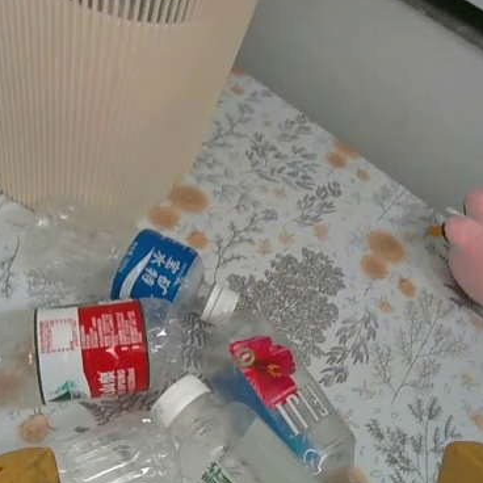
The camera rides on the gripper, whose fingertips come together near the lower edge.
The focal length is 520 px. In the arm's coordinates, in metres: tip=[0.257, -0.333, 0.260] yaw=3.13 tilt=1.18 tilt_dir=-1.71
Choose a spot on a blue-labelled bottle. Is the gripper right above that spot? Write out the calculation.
Blue-labelled bottle: at (151, 269)
Where the gripper would land: below the image
Gap right in the image ≈ -0.012 m
Gap up in the image ≈ 0.213 m
Image right, in the arm's axes = (cos(yaw), sin(yaw)) = (cos(3.13), sin(3.13)) = (-1.000, 0.012)
Image up, in the arm's axes = (-sin(yaw), cos(yaw)) = (-0.012, -1.000)
Move = gap right × image right + gap up × image up = -0.012 × (-1.000, 0.012) + 0.213 × (-0.012, -1.000) = (0.009, -0.213) m
Goal = tip + move = (0.257, -0.333) + (0.009, -0.213) = (0.266, -0.546) m
Length of the move = √(0.009² + (-0.213)²) = 0.213 m
Lined up (within 0.02 m)? 0.213 ≥ 0.02, so no
